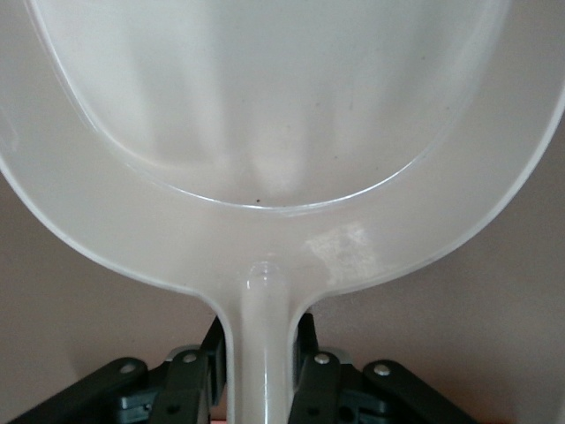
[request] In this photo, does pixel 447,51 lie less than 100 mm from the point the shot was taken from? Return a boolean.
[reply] False
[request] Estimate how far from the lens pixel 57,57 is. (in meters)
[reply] Roughly 0.156 m.
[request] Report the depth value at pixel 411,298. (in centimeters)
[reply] The camera is 20.4 cm from pixel 411,298.
